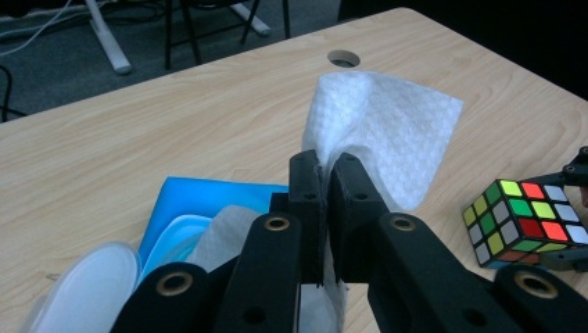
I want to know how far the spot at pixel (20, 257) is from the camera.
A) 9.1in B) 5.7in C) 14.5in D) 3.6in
A)
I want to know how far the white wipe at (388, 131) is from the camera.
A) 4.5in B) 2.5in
A)
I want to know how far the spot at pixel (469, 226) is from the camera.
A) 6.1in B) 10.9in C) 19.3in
B)
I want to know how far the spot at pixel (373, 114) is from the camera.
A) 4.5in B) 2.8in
A)
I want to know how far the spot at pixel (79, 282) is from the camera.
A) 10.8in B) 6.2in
B)
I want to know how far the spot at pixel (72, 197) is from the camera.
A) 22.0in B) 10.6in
B)
